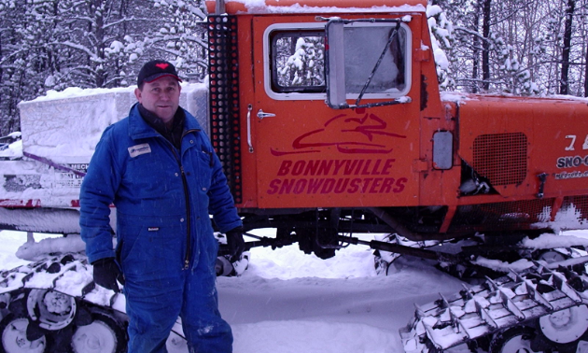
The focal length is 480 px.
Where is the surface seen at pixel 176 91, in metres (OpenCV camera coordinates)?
(-0.68, -0.49, 2.79)

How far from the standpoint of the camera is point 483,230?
13.4ft

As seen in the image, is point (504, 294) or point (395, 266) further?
point (395, 266)

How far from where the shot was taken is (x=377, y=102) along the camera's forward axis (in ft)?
11.5

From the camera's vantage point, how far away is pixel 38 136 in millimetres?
3785

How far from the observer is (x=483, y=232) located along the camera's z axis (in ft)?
13.8

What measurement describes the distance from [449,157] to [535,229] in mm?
1228

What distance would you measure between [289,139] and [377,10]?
1.12m

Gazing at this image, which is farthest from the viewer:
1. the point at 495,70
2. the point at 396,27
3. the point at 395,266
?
the point at 495,70

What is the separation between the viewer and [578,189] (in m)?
3.92

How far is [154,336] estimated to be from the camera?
281cm

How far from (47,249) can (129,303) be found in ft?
4.90

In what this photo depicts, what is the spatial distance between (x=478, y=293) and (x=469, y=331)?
0.54 meters

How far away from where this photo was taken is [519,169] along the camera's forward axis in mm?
3771

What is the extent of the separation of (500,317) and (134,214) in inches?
99.9

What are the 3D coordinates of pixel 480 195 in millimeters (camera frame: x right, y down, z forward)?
(1463, 150, 3770)

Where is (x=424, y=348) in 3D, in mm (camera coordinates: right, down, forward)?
(911, 1205, 3357)

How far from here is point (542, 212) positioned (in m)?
4.01

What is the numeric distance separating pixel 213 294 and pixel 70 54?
1435 cm

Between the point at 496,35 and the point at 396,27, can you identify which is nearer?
the point at 396,27

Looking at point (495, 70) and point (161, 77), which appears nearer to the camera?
point (161, 77)

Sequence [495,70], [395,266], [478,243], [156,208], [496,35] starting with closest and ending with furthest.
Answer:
[156,208]
[478,243]
[395,266]
[496,35]
[495,70]

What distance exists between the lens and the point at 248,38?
3504 mm
